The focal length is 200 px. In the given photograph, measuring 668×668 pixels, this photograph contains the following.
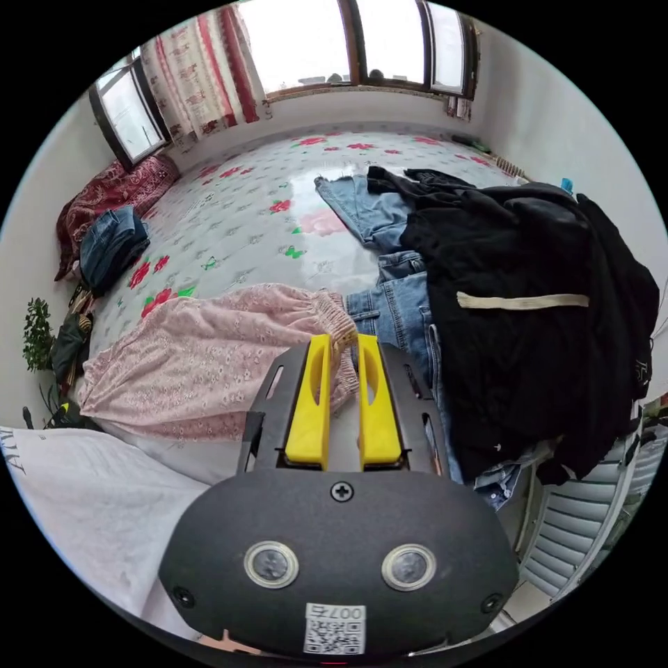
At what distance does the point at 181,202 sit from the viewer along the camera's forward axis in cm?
69.8

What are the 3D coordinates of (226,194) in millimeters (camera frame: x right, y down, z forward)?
(-431, -592, 595)

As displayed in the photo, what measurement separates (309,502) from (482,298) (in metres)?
0.301

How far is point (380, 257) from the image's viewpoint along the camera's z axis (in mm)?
318

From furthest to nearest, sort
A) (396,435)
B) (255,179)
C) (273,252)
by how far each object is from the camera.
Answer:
(255,179) > (273,252) > (396,435)

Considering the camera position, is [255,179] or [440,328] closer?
[440,328]

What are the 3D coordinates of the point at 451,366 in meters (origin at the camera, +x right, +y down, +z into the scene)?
(0.142, 0.031, 0.208)

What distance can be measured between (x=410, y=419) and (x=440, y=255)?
302 millimetres

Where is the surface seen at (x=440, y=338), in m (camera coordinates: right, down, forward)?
(0.136, -0.002, 0.226)

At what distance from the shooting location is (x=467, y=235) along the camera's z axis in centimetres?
27.2

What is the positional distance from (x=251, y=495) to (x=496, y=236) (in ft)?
1.352

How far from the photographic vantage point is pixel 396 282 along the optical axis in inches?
11.52

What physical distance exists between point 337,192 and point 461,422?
2.033 feet

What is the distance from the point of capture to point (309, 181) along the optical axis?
0.536m

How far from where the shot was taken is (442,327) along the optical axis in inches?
8.93

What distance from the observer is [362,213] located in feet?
1.363

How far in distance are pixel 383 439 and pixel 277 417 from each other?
1.58 inches

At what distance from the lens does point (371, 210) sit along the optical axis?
16.61 inches

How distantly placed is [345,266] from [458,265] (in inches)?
7.98

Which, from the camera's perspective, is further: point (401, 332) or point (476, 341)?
point (401, 332)

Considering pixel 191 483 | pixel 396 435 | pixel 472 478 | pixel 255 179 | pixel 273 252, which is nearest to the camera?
pixel 396 435

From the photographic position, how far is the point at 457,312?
22.4 cm

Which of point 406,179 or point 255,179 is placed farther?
point 255,179
